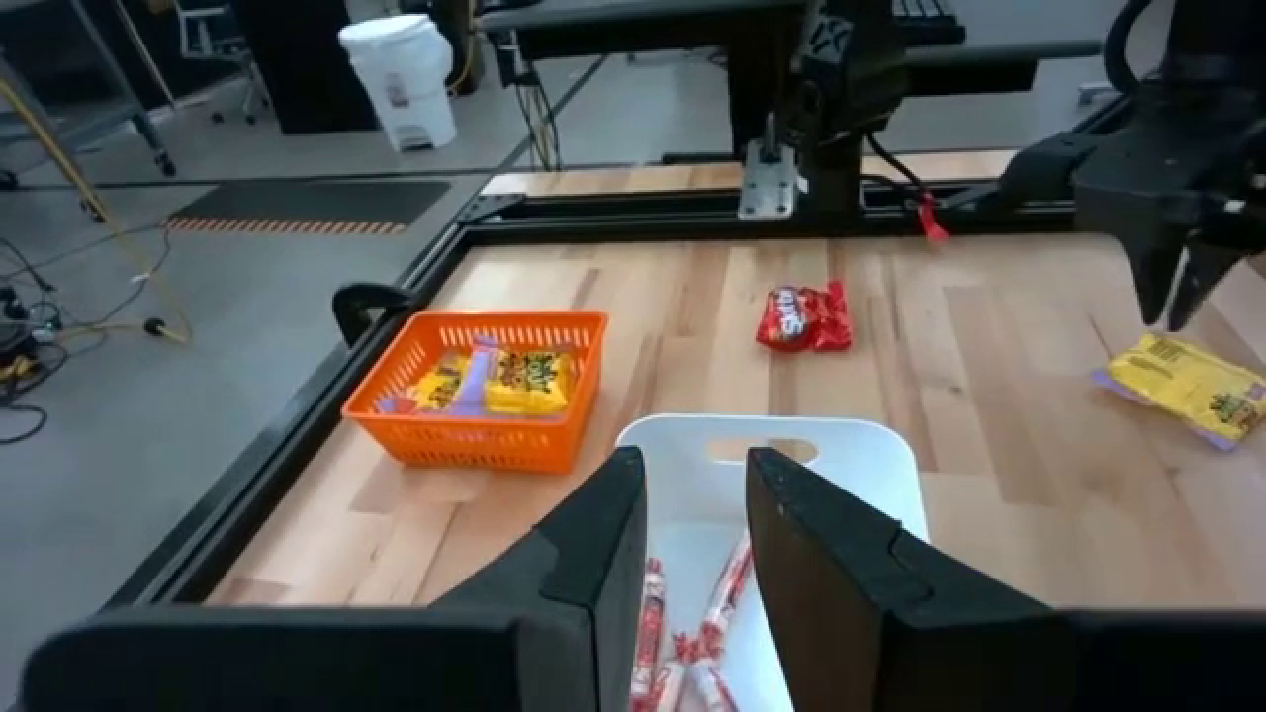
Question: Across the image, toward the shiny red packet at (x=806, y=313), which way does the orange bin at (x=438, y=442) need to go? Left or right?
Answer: Right

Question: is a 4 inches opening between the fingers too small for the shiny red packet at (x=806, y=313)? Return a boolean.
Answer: False

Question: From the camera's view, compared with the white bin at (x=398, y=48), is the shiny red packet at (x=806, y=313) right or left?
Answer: Right

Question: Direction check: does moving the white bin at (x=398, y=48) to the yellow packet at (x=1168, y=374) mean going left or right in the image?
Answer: Right

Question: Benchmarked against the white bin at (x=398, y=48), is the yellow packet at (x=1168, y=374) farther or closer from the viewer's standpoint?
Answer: Closer

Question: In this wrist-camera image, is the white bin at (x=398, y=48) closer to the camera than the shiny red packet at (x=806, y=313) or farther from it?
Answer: Farther

